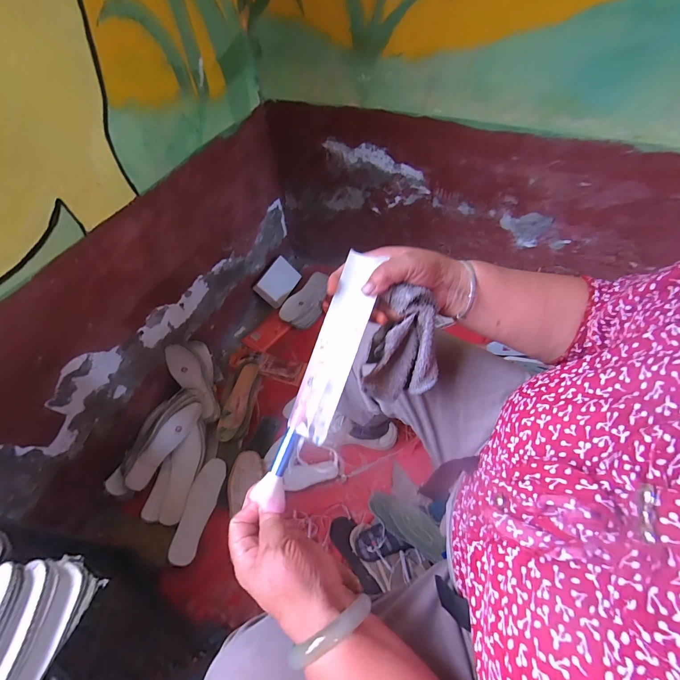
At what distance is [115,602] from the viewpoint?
498 mm

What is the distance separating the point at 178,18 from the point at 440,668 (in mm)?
1054

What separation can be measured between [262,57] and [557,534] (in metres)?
1.081

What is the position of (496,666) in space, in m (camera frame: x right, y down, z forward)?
(0.103, 0.214, 0.227)

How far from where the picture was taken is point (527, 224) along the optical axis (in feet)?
2.837

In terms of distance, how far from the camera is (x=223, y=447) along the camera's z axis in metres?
0.845

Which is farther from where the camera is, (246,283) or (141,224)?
(246,283)

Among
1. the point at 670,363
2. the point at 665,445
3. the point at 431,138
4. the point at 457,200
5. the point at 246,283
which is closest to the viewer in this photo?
the point at 665,445

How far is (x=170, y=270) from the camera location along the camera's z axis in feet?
2.616

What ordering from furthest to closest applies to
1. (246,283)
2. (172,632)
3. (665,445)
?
(246,283) > (172,632) > (665,445)

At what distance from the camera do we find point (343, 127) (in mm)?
884

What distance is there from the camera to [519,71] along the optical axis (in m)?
0.636

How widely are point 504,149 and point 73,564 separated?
975mm

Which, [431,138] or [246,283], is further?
[246,283]

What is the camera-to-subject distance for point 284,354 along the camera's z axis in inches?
40.38

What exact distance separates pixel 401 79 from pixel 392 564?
100.9 centimetres

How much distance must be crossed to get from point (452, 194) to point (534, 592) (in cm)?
87.0

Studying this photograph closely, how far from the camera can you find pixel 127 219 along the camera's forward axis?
66.9 centimetres

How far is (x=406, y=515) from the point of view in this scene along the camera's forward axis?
0.751 m

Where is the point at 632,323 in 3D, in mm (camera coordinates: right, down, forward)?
(237, -13, 280)

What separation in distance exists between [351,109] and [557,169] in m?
0.491

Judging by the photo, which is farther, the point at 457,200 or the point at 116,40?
the point at 457,200

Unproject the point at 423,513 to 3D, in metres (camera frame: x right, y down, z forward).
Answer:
(0.183, 0.379, 0.758)
